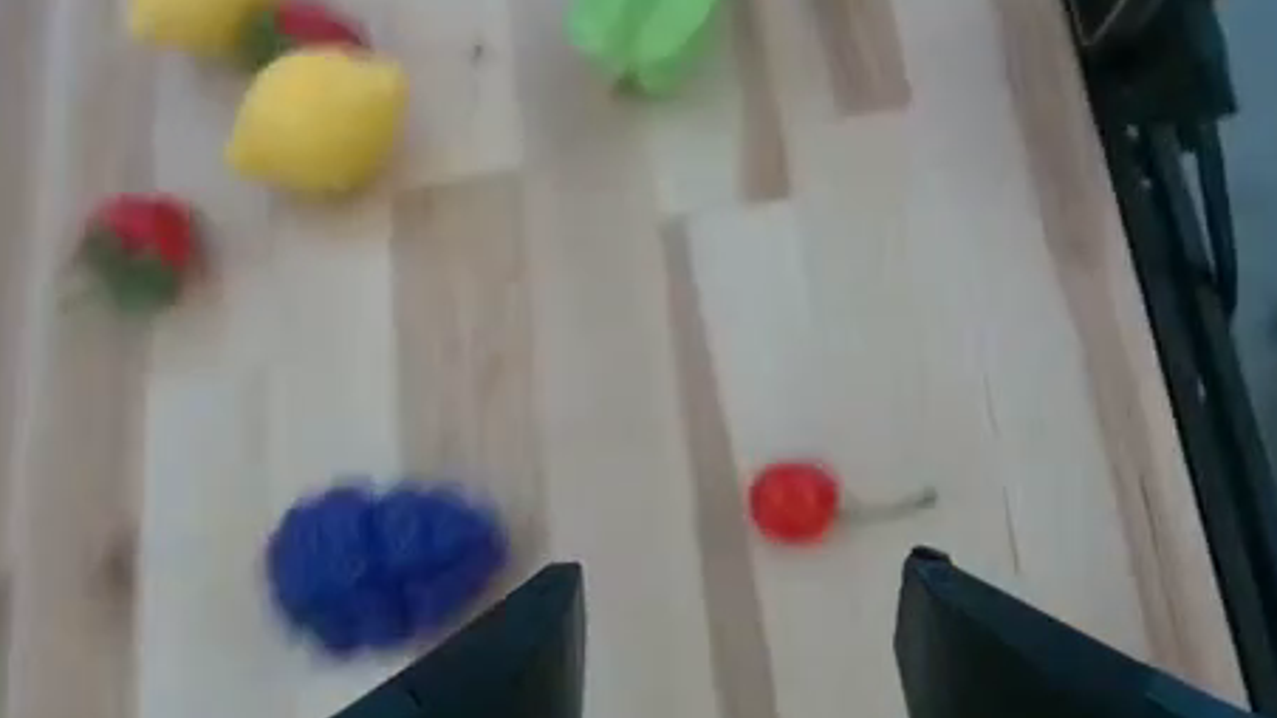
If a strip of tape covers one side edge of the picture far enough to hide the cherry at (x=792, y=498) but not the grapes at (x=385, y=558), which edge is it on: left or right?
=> right
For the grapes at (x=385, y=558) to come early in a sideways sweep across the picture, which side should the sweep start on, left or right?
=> left
